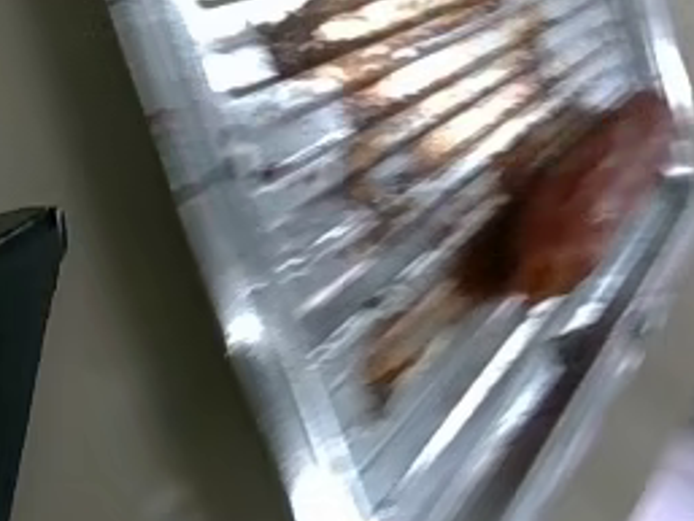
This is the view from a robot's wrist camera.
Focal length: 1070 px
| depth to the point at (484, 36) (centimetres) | 21 |
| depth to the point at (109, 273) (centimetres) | 11 |
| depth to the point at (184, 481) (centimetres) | 12 |
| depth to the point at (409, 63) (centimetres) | 19 |
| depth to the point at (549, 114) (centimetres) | 23 |
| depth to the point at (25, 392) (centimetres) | 9 |
